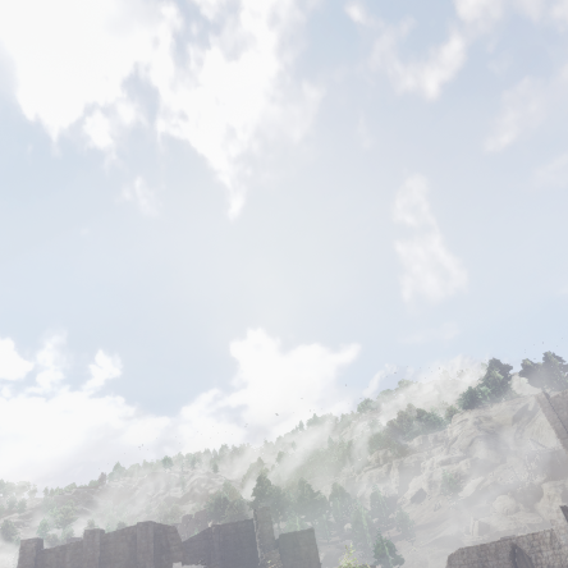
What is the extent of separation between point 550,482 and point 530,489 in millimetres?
3561

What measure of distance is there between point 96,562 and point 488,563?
109 ft

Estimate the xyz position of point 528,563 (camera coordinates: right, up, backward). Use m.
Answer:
(20.13, -23.23, -32.52)

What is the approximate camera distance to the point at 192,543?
39752 millimetres

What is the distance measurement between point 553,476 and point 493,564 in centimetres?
4789

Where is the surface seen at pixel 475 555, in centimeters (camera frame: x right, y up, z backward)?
(1725, -2483, -3566)

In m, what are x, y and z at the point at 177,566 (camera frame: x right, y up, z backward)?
(-5.88, -15.48, -20.96)

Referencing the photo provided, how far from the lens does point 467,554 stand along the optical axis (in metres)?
36.2

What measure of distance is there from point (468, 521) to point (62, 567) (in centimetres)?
7460

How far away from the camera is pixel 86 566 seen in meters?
30.2

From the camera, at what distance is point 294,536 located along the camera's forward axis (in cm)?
4424

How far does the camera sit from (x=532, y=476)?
7263 centimetres

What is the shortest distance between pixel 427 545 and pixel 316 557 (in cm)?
4008

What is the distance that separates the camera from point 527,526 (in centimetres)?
6378

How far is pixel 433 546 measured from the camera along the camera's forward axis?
67.9 meters

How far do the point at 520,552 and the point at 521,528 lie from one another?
40397mm

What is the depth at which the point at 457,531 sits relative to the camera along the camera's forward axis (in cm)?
7292

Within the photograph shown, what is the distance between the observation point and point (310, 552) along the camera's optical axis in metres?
43.3
